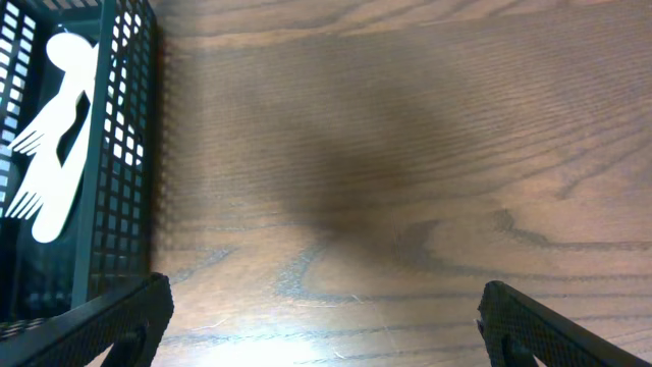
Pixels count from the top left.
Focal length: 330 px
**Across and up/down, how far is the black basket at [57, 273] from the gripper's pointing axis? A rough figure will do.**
The sideways and vertical offset from the gripper's axis to the black basket at [57, 273] is 20 centimetres to the left and 10 centimetres down.

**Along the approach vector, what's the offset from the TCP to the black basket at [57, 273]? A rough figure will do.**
The along-axis distance from the fingertips to the black basket at [57, 273] works out to 13 centimetres.

